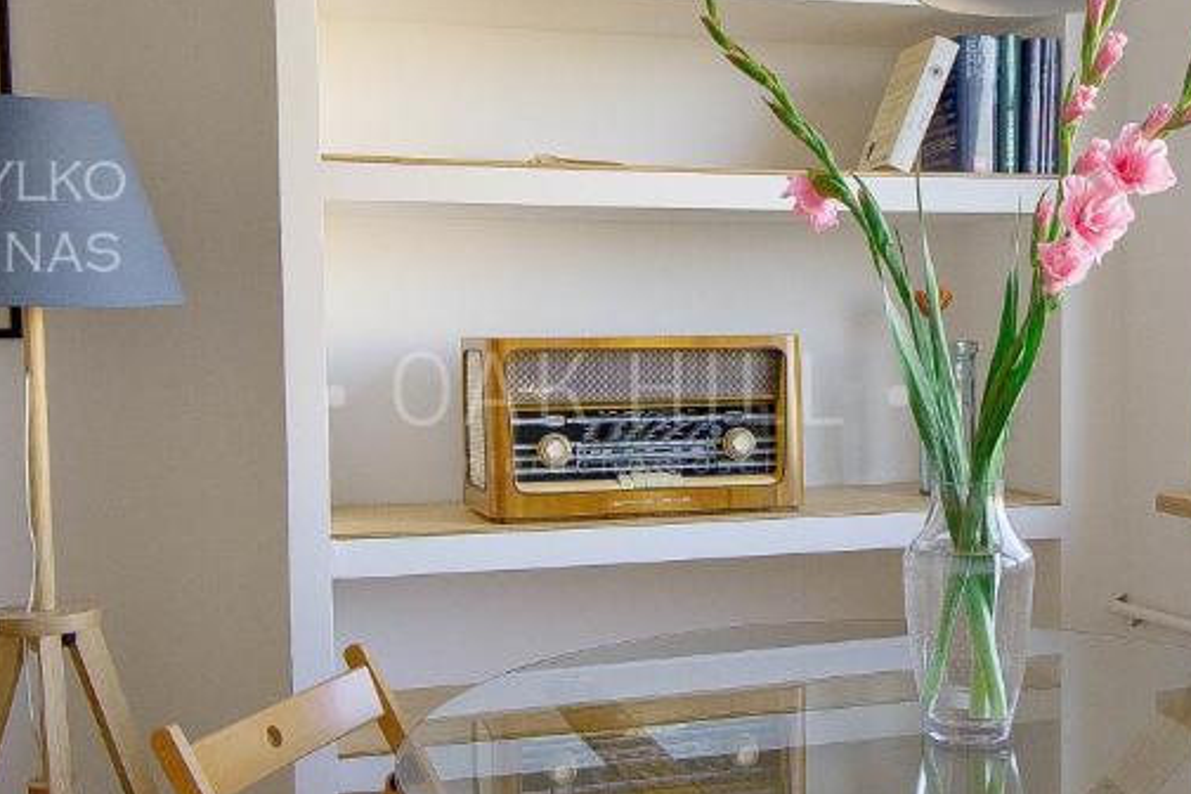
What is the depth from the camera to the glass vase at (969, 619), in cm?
158.9
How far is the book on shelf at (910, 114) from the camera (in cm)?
259.8
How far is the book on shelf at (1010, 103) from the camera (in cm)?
261.5
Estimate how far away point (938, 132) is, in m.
2.60
